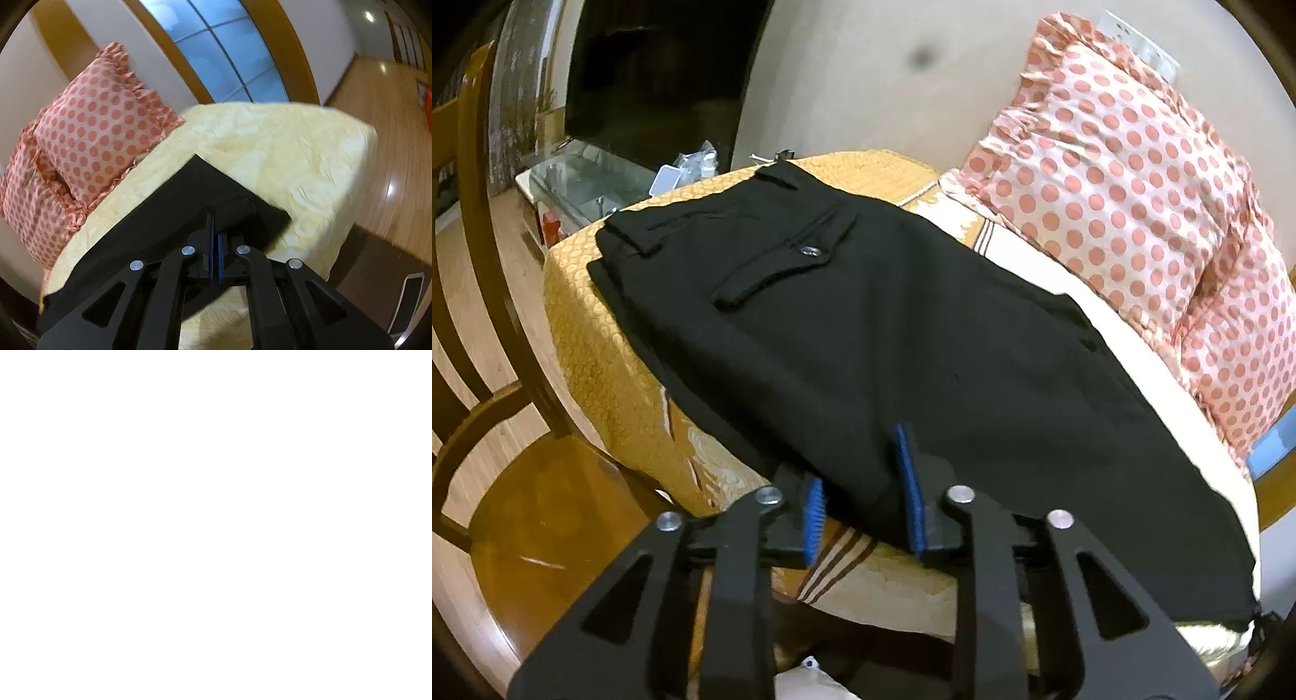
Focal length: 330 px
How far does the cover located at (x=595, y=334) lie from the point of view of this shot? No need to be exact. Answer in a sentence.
I'd estimate 141 mm.
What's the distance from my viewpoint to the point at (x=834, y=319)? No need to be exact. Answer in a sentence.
The camera is 145 mm from the point at (x=834, y=319).
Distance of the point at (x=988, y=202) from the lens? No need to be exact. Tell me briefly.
Somewhere near 448 mm.
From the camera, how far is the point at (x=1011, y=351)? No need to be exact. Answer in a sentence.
The camera is 185 mm from the point at (x=1011, y=351).
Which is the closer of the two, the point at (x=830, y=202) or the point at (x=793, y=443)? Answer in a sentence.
The closer one is the point at (x=793, y=443).
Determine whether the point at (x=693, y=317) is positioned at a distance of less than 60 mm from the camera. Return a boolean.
false
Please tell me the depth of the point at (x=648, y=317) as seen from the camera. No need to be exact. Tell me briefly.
116 mm, roughly.
